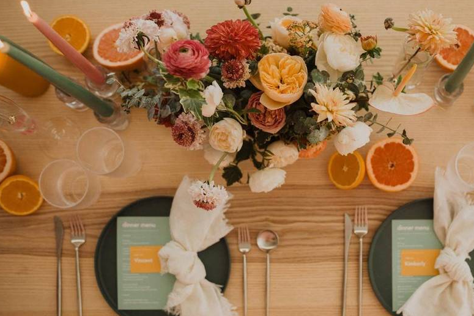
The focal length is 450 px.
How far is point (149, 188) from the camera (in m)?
0.899
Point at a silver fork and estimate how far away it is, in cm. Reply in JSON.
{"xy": [360, 233], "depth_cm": 89.1}
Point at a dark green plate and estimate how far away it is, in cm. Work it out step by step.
Pixel: (108, 264)
Edge pixels: (95, 260), (229, 270)
Size in the image = sqrt((229 - 95)^2 + (270 - 260)^2) = 134 px
Real size: about 26.6 cm
Depth = focal length * real size / size in the image = 450 * 26.6 / 134 = 89.3 cm
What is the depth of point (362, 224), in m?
0.892
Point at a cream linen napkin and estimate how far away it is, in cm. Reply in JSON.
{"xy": [455, 275], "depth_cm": 85.8}
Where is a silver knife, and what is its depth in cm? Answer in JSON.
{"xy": [58, 250], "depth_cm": 88.7}
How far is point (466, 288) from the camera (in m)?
0.867
